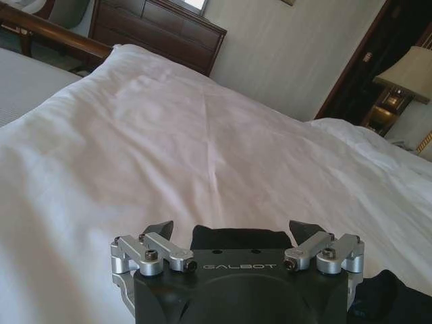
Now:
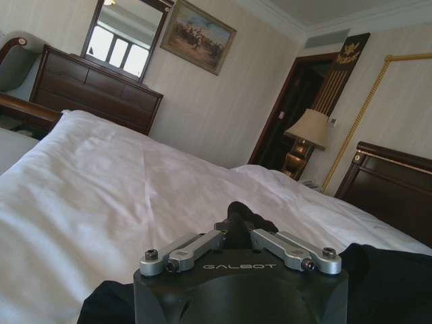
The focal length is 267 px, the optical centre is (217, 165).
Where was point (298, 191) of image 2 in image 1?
[396, 156]
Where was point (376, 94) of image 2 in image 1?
out of view
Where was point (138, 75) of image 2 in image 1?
[200, 7]
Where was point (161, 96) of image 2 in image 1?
[224, 32]
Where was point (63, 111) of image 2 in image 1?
[114, 46]
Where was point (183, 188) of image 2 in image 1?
[259, 152]
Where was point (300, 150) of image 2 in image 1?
[393, 102]
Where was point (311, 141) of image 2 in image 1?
[412, 91]
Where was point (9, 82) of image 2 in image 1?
[68, 18]
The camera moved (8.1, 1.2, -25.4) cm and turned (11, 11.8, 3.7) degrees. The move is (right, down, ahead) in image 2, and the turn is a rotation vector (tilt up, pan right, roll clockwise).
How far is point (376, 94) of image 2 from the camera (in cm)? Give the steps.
In image 1: out of view, so can't triangulate
Estimated depth: about 235.0 cm
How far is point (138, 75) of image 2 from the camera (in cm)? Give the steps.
In image 1: (200, 7)
Lens distortion: small
Without the rotation = (200, 7) rotated by (-11, -11.8, -3.7) degrees = (139, 69)
Disparity in y = 69 - 75 = -6 px, too small to triangulate
Estimated depth: about 312.4 cm
